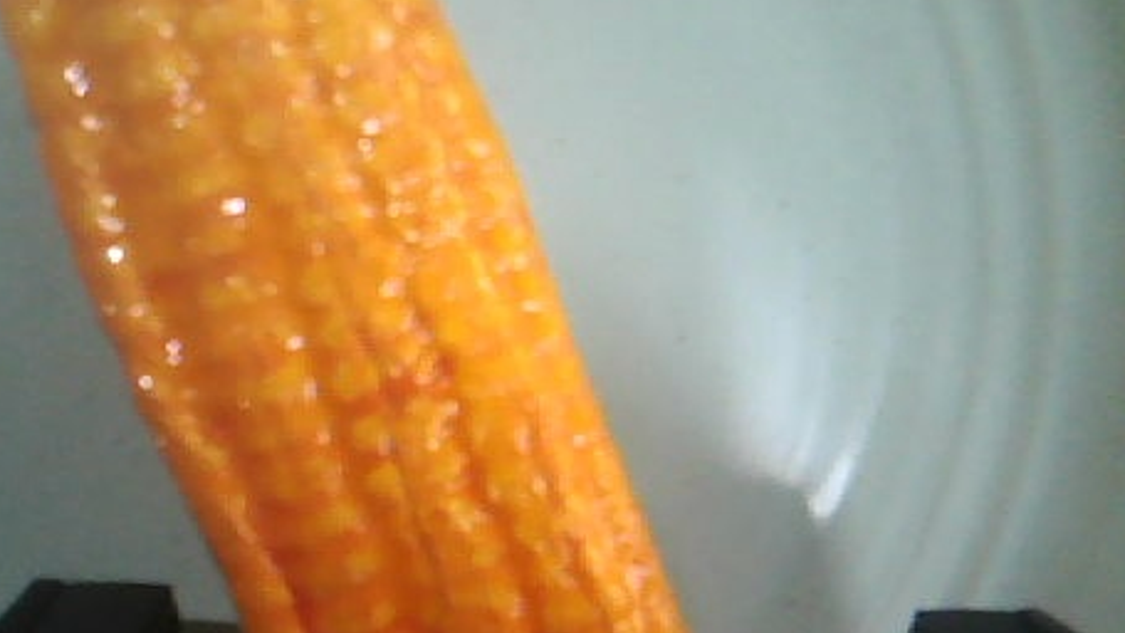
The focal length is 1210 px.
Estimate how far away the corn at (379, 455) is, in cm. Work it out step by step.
Physical size: about 3.5 cm
Opposite edges: (202, 524), (587, 376)
Apparent size = sqrt((587 - 202)^2 + (524 - 376)^2) = 412 px
Depth = focal length * physical size / apparent size = 1210 * 3.5 / 412 = 10.3 cm
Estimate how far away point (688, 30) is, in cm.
14.0
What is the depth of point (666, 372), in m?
0.143
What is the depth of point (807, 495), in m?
0.147
